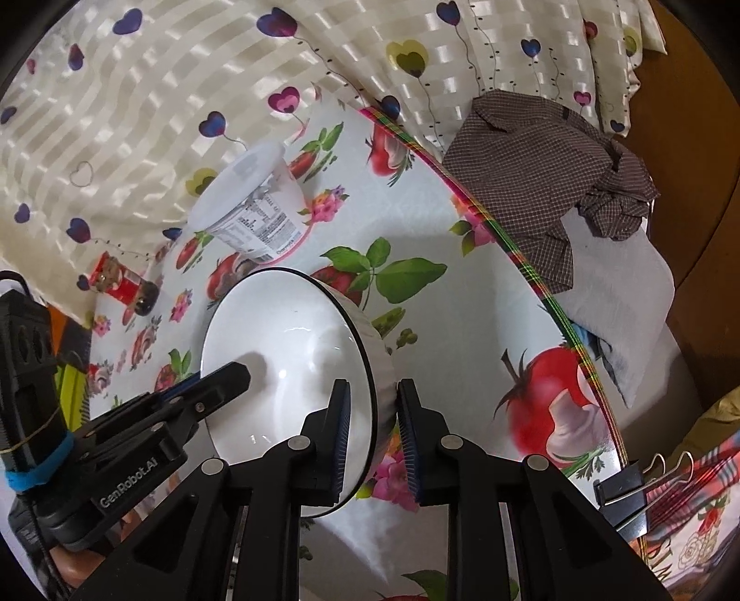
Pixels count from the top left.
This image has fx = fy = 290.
How much more distant than point (576, 381) is the brown checked shirt seen at (546, 170) in inches? Digits only.
8.3

Of point (414, 235) and point (604, 212), which has the smaller depth?
point (414, 235)

What's the camera depth reading for point (527, 216) in inches? Digits only.
13.8

Range to point (187, 420) in inches? Digits only.
4.2

From where this photo was taken, how far away is point (258, 461) in inches? Digits only.
2.7

What's the distance from my viewpoint to point (457, 195) in inches? Digits only.
7.2

Please estimate how far point (457, 195) lies from point (187, 420). (in inches) Digits only.
8.4

How far are the brown checked shirt seen at (546, 170) and point (604, 212) from each other in inches? Digits only.
4.4

